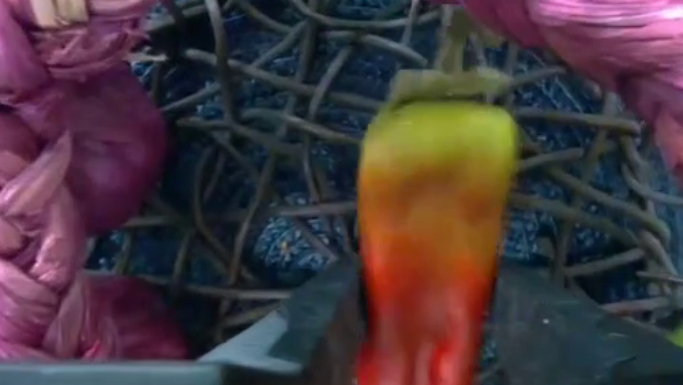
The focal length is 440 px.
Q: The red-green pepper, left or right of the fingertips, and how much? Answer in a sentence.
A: The left-right offset of the red-green pepper with respect to the end effector is 0.2 cm to the left.
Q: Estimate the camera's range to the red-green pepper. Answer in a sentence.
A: The photo places the red-green pepper at a depth of 9.3 cm.
